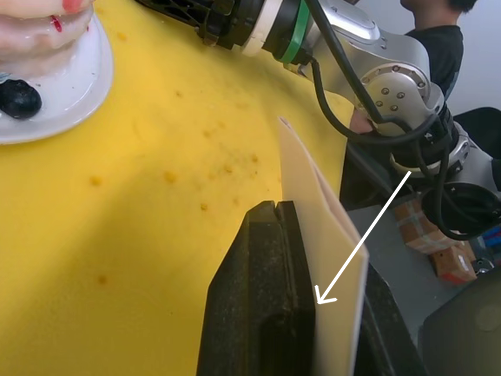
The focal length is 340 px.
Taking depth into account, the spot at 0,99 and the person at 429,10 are 103.0 cm apart.
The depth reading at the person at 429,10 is 86.6 cm.
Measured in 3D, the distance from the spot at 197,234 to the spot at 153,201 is 2.5 cm.
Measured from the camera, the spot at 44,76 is 12.2 cm away.
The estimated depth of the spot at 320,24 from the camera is 20.0 cm.
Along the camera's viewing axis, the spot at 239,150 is 20.4 cm out.
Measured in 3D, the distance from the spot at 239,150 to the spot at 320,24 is 8.8 cm.
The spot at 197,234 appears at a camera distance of 15.5 cm.
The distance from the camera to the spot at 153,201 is 14.6 cm.
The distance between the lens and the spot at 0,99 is 10.5 cm.
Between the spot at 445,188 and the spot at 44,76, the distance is 31.5 cm.
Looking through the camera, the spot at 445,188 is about 30.8 cm away.
